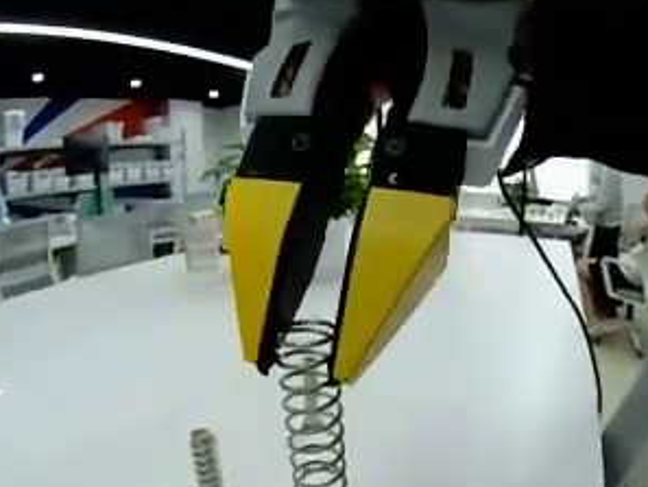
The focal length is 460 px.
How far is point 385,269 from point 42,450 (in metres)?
0.350

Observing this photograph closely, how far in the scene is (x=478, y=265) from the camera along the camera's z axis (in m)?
1.120

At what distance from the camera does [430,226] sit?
10.5cm

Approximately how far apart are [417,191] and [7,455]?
0.380m

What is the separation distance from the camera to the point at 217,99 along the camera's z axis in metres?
6.759

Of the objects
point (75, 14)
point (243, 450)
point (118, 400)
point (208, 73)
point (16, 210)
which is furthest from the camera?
point (208, 73)

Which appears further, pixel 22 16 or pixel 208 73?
pixel 208 73

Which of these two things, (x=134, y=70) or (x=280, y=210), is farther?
(x=134, y=70)

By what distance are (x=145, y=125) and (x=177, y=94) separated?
681mm

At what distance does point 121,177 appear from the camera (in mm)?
5901

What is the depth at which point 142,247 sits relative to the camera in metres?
3.520

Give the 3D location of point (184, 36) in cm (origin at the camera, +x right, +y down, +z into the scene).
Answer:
(-155.2, -238.8, 467.4)

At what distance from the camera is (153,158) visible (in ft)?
20.604

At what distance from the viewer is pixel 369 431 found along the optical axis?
0.332 m

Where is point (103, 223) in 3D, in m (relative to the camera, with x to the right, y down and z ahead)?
(-1.627, -0.210, 3.172)

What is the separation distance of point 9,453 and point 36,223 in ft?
9.779

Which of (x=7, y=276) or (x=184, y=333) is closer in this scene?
(x=184, y=333)

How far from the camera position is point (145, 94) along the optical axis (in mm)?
6224

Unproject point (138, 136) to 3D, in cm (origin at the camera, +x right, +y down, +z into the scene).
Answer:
(-264.3, -163.5, 619.8)

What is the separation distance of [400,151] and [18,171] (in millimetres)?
5813

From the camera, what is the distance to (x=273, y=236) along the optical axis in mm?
115

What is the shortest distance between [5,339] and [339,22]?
0.741 meters

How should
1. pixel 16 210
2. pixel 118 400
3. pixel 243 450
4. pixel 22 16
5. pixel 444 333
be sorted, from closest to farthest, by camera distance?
pixel 243 450
pixel 118 400
pixel 444 333
pixel 22 16
pixel 16 210
